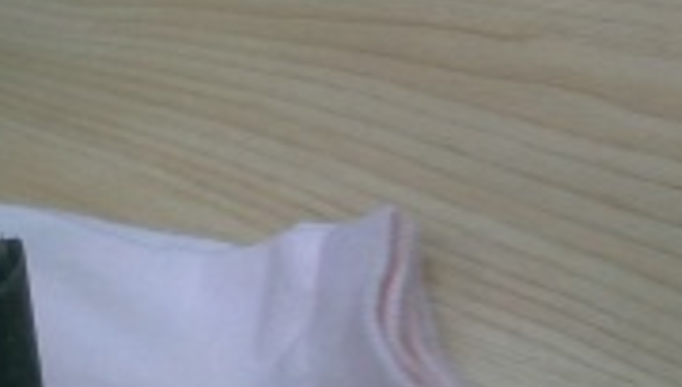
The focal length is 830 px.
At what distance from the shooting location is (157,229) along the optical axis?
21.4cm

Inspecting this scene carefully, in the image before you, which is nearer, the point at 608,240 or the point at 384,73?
the point at 608,240

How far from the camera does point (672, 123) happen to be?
0.615 ft

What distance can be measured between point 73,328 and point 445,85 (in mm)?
111

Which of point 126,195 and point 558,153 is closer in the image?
point 558,153

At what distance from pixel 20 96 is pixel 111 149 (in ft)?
0.178

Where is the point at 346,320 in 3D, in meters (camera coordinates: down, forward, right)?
(0.024, 0.157, 0.001)

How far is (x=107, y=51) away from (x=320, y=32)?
76mm

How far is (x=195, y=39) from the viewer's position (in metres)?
0.267

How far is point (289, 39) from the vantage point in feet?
0.828

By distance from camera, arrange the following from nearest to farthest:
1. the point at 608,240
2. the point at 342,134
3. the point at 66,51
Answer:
the point at 608,240, the point at 342,134, the point at 66,51

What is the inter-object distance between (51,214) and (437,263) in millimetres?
108

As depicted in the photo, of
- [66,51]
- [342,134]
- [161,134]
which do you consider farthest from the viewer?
[66,51]

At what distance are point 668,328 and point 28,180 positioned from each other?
180 millimetres

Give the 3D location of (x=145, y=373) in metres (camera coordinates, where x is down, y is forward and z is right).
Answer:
(0.039, 0.179, -0.042)

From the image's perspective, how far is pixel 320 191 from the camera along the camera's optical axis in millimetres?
206

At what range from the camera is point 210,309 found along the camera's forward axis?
185mm

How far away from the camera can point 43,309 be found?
19.6cm

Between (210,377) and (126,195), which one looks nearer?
(210,377)

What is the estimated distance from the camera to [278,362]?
16.2 centimetres

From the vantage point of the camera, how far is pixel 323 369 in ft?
0.506

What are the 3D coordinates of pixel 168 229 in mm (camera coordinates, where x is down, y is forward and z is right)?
(9, 213, -44)

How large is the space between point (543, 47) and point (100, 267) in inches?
4.97
